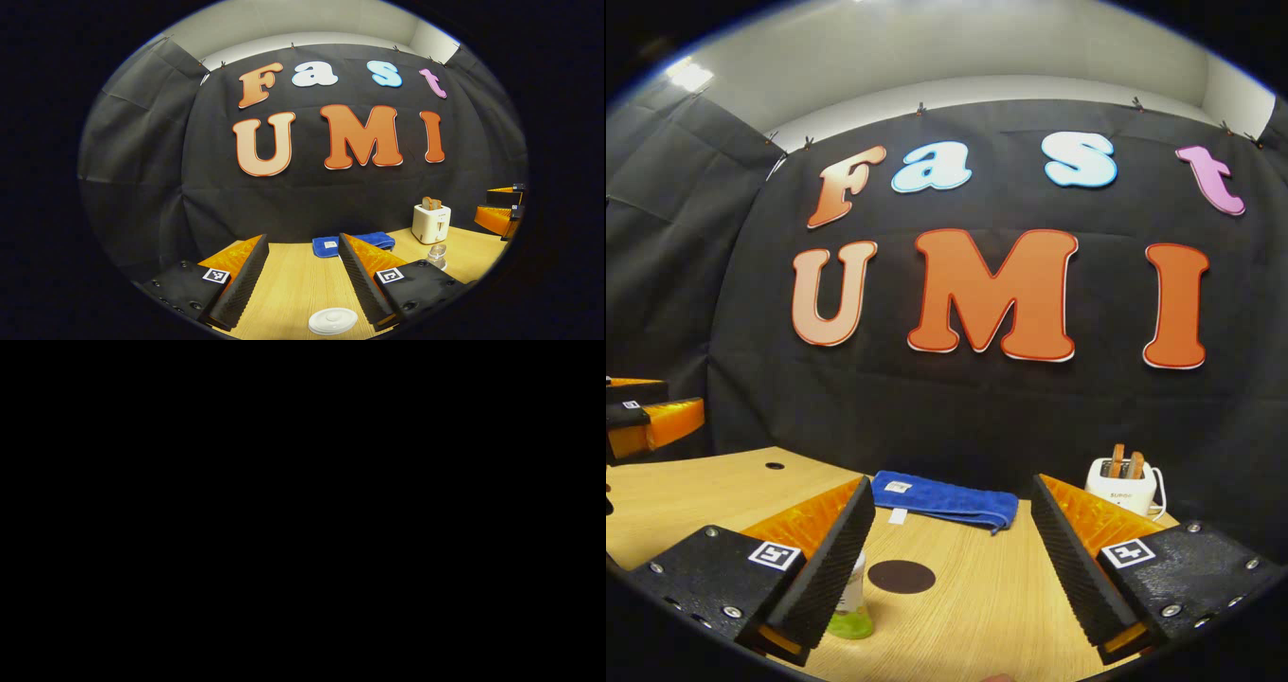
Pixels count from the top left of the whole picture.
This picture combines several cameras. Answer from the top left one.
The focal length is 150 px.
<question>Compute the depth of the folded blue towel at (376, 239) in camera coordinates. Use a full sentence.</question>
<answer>From where the picture was taken, the folded blue towel at (376, 239) is about 0.518 metres away.</answer>
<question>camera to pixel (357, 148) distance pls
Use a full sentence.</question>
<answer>The camera is separated from pixel (357, 148) by 0.600 metres.</answer>
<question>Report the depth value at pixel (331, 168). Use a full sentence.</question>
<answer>Along the camera's viewing axis, pixel (331, 168) is 0.629 metres out.</answer>
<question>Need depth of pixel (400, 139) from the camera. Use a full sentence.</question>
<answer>The estimated depth of pixel (400, 139) from the camera is 0.563 metres.</answer>
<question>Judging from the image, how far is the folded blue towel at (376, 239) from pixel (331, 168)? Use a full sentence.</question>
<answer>Pixel (331, 168) lies at a distance from the folded blue towel at (376, 239) of about 0.400 metres.</answer>
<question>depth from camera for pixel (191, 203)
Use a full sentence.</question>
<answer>From the viewpoint of this photo, pixel (191, 203) is 0.622 metres away.</answer>
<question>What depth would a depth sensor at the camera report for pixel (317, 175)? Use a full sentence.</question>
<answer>Looking through the camera, pixel (317, 175) is about 0.643 metres away.</answer>
